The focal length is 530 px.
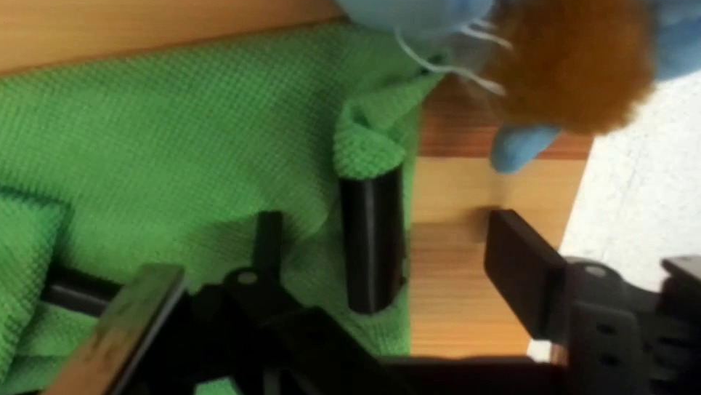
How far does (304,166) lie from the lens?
0.15m

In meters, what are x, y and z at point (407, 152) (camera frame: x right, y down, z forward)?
(0.016, -0.013, 0.154)

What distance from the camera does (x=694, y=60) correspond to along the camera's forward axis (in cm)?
12.2

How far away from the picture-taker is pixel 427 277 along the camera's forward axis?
0.19 meters

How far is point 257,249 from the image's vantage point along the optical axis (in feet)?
0.46

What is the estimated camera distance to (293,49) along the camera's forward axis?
5.45 inches

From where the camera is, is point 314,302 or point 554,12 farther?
point 314,302

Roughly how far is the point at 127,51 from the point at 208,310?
0.07 m

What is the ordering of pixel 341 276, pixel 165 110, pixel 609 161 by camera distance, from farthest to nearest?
1. pixel 609 161
2. pixel 341 276
3. pixel 165 110

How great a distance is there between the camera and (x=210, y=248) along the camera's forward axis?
16.3 cm

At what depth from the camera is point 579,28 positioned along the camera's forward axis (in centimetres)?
11.9

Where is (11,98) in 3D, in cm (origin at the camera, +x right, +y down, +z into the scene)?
(-9.1, -2.7, 13.6)

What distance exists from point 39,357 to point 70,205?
55 mm

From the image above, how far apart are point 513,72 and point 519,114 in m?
0.01

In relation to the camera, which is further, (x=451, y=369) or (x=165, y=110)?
(x=165, y=110)

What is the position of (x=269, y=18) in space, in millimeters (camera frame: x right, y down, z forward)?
(-22, -47, 138)

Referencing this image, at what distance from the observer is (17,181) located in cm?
14.6

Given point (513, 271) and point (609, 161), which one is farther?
point (609, 161)

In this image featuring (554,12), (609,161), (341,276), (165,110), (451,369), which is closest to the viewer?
(451,369)

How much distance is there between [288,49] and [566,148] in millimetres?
90

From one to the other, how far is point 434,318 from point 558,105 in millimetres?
96

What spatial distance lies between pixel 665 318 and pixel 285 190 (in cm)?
9.7

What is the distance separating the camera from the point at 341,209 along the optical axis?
0.506ft
